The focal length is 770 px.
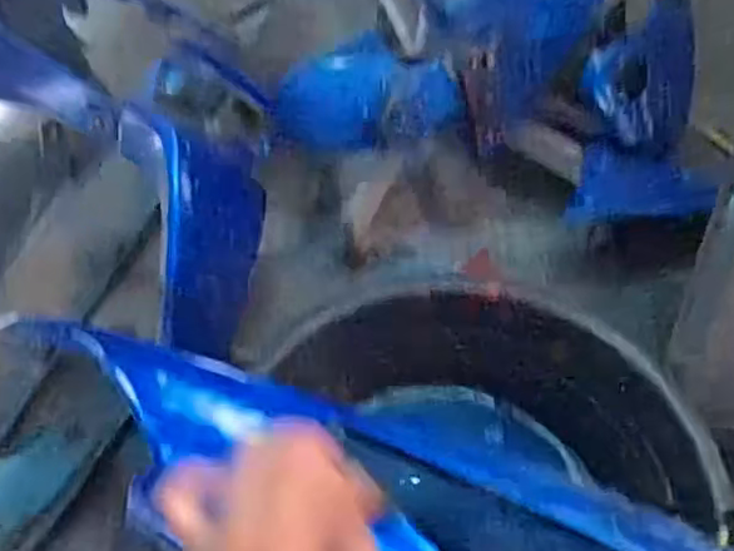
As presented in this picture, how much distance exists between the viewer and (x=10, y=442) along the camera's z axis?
751 millimetres

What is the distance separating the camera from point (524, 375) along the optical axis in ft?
2.04

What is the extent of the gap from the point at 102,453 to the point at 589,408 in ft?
1.51

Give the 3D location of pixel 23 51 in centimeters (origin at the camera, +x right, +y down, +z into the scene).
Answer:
(-37.0, -24.0, 82.4)

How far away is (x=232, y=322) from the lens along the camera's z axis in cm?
72.9

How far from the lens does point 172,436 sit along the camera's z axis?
0.46 meters

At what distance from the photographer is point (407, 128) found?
787 millimetres

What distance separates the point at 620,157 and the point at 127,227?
551 mm

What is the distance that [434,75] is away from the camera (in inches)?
30.30

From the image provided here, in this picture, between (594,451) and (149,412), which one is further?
(594,451)

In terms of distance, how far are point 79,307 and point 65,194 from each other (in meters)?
0.12

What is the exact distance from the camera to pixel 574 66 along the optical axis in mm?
824

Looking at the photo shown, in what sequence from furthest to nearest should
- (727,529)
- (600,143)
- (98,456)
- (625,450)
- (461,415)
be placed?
(600,143) → (98,456) → (461,415) → (625,450) → (727,529)

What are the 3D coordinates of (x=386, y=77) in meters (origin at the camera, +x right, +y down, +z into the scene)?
(0.019, -0.196, 0.758)

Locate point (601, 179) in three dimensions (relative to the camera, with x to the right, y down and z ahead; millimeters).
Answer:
(260, -106, 848)

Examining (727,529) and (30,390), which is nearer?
(727,529)

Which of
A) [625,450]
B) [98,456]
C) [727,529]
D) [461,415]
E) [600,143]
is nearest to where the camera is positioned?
[727,529]

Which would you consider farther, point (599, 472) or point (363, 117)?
point (363, 117)

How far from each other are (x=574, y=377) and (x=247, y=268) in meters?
0.32

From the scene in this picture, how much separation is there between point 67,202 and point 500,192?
48.0cm

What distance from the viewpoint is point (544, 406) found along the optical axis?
61.7 centimetres

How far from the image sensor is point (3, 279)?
788mm

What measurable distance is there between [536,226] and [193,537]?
2.000ft
